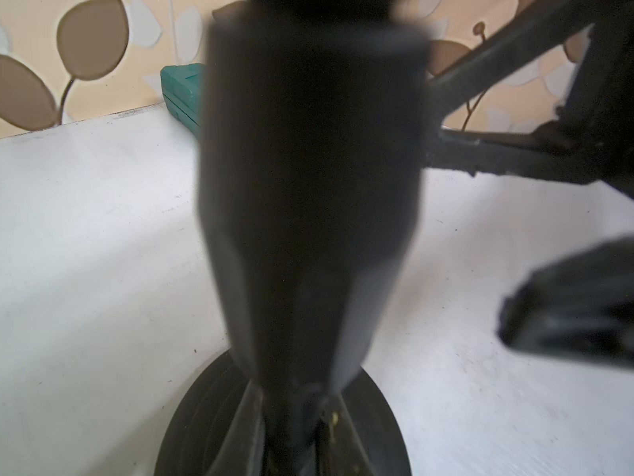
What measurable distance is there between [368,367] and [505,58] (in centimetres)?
15.1

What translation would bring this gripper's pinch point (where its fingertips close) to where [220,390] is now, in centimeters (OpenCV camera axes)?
(-4.1, 2.4, 3.9)

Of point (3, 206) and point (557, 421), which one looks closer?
point (557, 421)

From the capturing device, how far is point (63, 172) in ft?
0.83

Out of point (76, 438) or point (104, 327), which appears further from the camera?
point (104, 327)

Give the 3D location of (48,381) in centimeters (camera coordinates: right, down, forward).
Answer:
(-14.5, 7.2, 12.9)

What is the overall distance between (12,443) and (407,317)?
0.23 metres

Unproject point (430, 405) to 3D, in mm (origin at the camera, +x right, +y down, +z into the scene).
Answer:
(63, 88, 156)

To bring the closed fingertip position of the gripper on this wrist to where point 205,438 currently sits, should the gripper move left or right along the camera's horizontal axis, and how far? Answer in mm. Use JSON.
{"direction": "left", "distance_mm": 43}

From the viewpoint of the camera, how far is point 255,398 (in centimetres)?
7.5

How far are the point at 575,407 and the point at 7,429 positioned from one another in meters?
0.30

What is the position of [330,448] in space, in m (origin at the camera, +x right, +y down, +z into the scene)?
(0.003, 0.046, 0.062)

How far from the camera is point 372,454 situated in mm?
128

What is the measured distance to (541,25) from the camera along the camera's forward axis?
8.9 centimetres

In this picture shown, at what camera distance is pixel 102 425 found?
0.398 feet

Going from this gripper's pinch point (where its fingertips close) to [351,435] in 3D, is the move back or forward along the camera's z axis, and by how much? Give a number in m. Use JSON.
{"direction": "back", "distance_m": 0.028}

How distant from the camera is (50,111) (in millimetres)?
322

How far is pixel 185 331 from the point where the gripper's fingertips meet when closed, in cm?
9.9

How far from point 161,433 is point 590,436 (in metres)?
0.23

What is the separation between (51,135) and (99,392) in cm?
33.6

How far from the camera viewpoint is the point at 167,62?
0.42 meters

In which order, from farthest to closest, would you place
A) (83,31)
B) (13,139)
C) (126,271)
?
(83,31)
(13,139)
(126,271)

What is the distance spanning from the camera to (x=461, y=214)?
29.6 cm

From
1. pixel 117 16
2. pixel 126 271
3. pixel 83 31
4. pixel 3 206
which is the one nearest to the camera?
pixel 126 271

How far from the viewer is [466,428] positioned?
151 millimetres

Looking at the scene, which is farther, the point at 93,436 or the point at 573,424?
the point at 573,424

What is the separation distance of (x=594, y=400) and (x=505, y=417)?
6.2 cm
